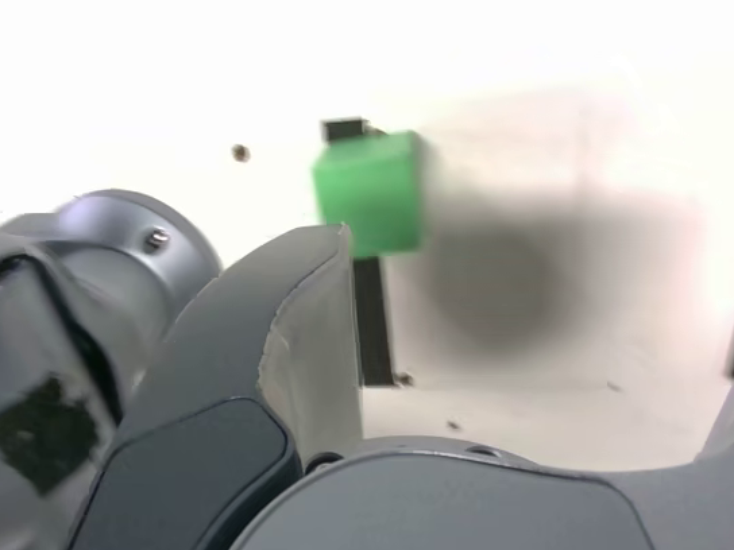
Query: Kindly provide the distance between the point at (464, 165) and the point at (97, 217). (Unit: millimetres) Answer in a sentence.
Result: Measured in 3D, the distance from the point at (464, 165) to the point at (97, 217) is 176 mm.
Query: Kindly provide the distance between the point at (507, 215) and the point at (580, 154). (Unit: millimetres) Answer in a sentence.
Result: Measured in 3D, the distance from the point at (507, 215) to the point at (580, 154) is 40 mm.
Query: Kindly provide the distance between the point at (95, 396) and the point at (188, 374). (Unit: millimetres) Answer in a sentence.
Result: Measured in 3D, the distance from the point at (95, 396) to the point at (188, 374) is 155 mm.
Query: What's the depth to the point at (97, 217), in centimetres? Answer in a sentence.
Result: The distance between the lens and the point at (97, 217) is 25 cm.
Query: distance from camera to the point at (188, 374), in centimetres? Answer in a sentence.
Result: Seen from the camera, the point at (188, 374) lies at a depth of 8 cm.
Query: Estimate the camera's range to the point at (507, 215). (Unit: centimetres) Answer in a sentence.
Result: The depth of the point at (507, 215) is 25 cm.
